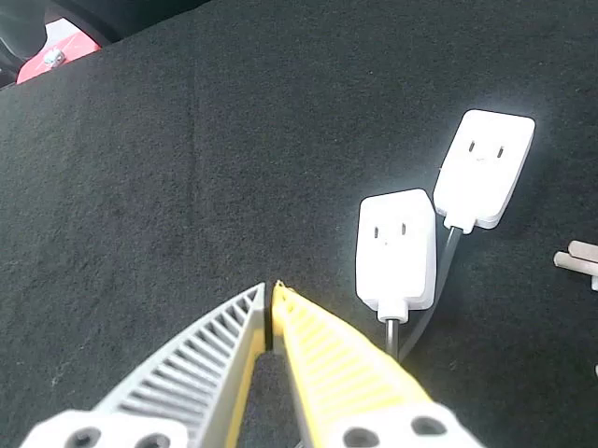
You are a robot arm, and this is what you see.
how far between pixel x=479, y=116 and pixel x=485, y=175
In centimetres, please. 3.1 cm
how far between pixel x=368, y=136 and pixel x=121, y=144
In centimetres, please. 17.5 cm
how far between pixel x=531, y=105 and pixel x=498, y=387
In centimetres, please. 14.2 cm
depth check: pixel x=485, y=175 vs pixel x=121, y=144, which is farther pixel x=121, y=144
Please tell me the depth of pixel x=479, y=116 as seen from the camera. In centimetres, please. 19.4 cm
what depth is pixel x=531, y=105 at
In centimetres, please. 21.8 cm
